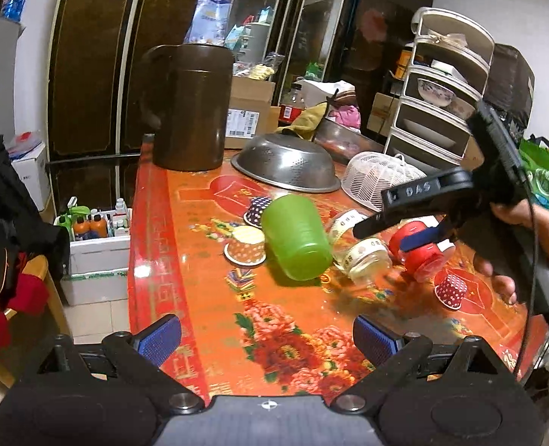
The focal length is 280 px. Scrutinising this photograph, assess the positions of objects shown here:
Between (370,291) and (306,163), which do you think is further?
(306,163)

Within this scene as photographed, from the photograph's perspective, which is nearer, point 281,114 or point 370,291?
point 370,291

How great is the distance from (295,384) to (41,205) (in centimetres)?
110.5

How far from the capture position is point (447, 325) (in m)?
0.29

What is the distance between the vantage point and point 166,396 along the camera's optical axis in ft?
0.18

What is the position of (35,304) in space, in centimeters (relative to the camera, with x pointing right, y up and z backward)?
(-65.2, -20.1, -53.4)

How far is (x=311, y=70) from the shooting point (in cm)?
118.6

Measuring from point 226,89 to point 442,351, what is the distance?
0.56 meters

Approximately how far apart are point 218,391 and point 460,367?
0.17m

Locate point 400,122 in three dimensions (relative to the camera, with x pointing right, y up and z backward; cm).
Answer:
(35.2, 28.9, -70.1)

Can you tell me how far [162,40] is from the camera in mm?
827

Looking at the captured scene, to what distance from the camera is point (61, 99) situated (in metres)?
0.75

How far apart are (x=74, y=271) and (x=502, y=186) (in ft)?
4.00

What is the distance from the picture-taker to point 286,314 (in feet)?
0.86

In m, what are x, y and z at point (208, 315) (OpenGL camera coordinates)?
(-0.060, -0.083, -0.239)

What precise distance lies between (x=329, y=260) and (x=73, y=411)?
27.3 centimetres

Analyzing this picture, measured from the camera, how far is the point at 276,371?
0.666 ft

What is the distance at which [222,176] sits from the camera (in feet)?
1.75

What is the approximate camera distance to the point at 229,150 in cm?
69.0

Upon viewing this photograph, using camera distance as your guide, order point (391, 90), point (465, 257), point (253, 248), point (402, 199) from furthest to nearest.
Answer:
point (391, 90) → point (465, 257) → point (253, 248) → point (402, 199)

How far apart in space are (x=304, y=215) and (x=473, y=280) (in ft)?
1.17

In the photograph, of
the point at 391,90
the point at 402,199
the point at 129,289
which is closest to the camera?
the point at 402,199

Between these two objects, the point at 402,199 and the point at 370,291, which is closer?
the point at 402,199
